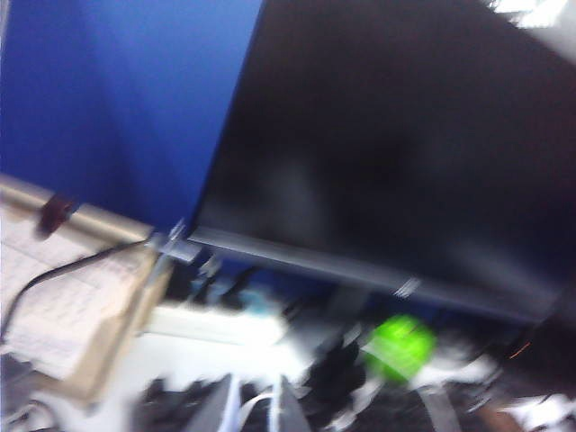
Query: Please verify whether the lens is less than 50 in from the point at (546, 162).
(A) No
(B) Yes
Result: B
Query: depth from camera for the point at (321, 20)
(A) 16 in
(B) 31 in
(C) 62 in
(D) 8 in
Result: A
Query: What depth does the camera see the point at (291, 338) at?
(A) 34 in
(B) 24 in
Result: B
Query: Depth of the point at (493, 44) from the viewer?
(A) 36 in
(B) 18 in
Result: B
